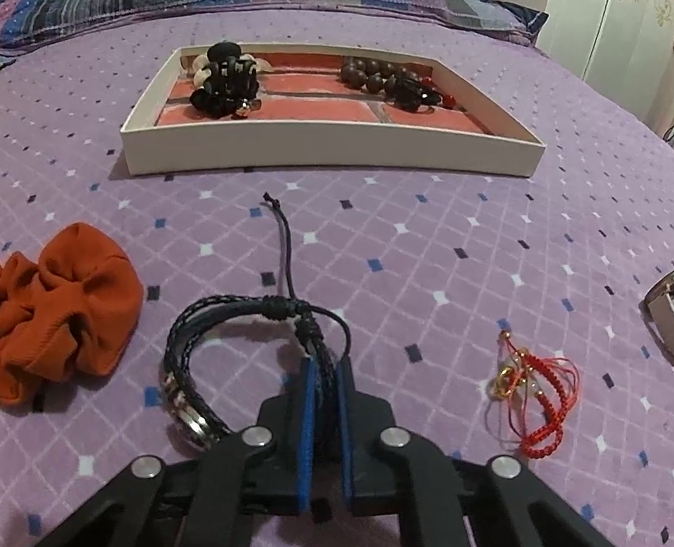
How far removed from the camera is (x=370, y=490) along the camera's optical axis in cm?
6.3

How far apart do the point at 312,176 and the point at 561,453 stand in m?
0.213

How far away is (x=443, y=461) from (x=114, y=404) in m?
0.115

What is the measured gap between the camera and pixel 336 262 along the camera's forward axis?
17.9cm

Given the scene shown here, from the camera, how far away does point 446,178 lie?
0.253 metres

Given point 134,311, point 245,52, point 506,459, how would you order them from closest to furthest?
point 506,459, point 134,311, point 245,52

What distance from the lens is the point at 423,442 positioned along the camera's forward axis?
0.241 feet

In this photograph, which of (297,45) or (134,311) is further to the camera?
(297,45)

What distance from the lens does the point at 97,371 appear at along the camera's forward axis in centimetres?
10.7

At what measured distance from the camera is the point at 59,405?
10.4cm

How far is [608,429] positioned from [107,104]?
1.619 feet

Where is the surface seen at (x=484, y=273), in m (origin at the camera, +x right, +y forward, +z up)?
(0.081, 0.188, 0.000)

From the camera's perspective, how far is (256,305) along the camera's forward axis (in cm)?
13.9

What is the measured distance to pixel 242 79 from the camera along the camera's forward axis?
0.272 metres

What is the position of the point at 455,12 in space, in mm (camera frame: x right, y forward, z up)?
(424, 965, 908)

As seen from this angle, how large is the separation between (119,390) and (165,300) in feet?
0.156

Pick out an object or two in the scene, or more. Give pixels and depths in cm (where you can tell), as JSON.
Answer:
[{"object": "red string bracelet", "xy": [536, 395]}, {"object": "patchwork pillow", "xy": [182, 1], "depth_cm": 69.1}, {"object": "black hair clip", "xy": [226, 86], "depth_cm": 26.8}, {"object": "white tray", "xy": [329, 156], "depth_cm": 23.5}, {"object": "black braided bracelet", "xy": [229, 322]}, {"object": "orange scrunchie", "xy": [42, 311], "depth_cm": 8.9}]
